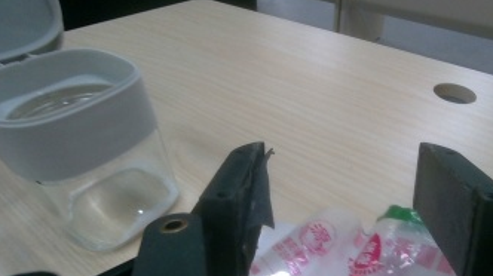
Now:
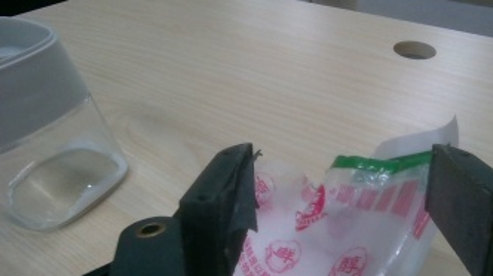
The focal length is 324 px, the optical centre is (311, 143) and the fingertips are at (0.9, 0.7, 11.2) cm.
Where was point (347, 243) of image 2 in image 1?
out of view
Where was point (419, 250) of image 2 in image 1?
out of view
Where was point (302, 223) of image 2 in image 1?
[357, 272]
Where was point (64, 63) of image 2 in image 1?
[142, 97]
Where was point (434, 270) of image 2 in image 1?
out of view
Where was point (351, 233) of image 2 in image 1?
out of view
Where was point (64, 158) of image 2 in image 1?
[119, 177]
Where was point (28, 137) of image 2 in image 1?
[105, 165]
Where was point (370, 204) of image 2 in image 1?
[431, 262]
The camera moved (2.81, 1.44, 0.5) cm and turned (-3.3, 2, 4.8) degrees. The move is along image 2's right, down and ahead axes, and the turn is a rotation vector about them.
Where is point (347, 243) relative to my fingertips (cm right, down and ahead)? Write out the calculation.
Same point in image 1: out of view, so can't triangulate
Estimated depth ≈ 14.3 cm
Right of the camera = (x − centre x) × depth ÷ focal length = (347 − 311) × 14.3 ÷ 324 = 1.6 cm
Down from the camera = (y − centre y) × depth ÷ focal length = (243 − 143) × 14.3 ÷ 324 = 4.4 cm
From the fingertips = (right, down, depth) − fingertips = (1.6, 4.4, 14.3) − (0.9, 0.7, 11.2) = (0.7, 3.7, 3.1) cm
Between the fingers? no
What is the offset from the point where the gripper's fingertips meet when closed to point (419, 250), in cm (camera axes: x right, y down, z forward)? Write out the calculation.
Same point in image 1: out of view, so can't triangulate
Estimated depth ≈ 12.4 cm
Right of the camera = (x − centre x) × depth ÷ focal length = (419 − 311) × 12.4 ÷ 324 = 4.1 cm
Down from the camera = (y − centre y) × depth ÷ focal length = (250 − 143) × 12.4 ÷ 324 = 4.1 cm
From the fingertips = (right, down, depth) − fingertips = (4.1, 4.1, 12.4) − (0.9, 0.7, 11.2) = (3.2, 3.4, 1.2) cm
Between the fingers? no
